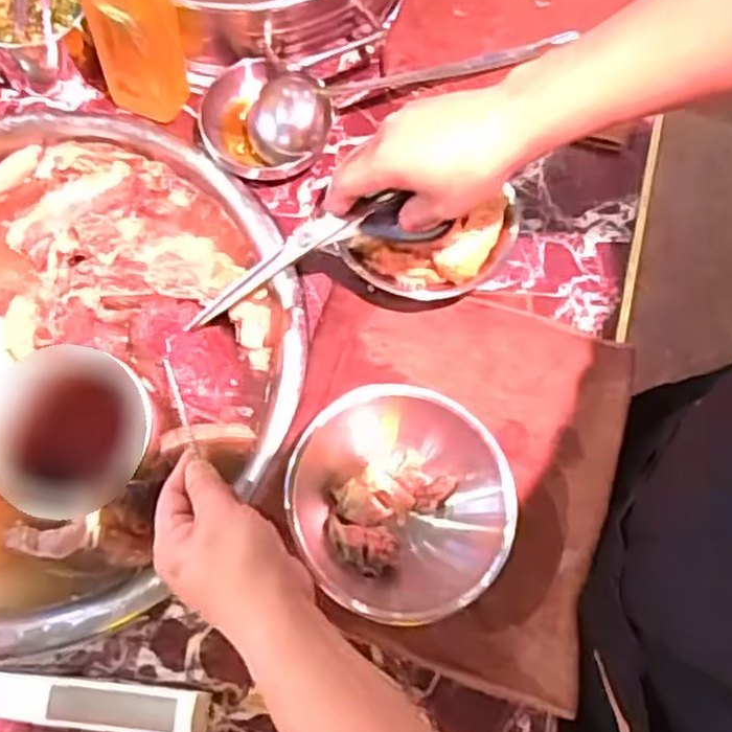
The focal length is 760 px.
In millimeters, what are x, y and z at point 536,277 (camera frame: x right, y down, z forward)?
(142, -76, 650)

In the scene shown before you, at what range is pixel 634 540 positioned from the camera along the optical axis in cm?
47.2

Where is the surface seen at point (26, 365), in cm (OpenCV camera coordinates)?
(-26.0, 0.0, 56.5)

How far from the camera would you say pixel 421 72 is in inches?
26.15

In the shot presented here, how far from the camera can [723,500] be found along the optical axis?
0.380 metres

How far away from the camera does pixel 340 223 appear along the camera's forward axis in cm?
54.6

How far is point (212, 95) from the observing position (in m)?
0.641

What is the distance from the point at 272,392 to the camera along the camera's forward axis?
609 millimetres

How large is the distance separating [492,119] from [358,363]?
22.5 cm

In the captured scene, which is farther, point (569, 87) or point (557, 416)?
point (557, 416)

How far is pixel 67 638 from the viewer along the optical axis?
1.733 ft

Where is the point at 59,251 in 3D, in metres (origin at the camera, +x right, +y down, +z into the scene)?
(-0.258, -0.096, 0.611)

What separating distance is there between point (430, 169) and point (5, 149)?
0.419 metres

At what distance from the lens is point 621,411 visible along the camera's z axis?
24.45 inches

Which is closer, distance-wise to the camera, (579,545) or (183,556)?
(183,556)

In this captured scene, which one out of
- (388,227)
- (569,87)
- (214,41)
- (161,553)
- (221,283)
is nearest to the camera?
(569,87)

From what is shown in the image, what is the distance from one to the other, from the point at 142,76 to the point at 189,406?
0.302 meters

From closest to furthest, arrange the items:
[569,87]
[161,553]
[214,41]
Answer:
1. [569,87]
2. [161,553]
3. [214,41]

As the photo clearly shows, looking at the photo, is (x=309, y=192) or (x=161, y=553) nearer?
(x=161, y=553)

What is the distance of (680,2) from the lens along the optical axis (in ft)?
1.314

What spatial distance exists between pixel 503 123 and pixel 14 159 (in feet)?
1.480

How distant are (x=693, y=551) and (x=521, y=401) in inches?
9.22

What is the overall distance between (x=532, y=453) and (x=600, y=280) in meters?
0.163
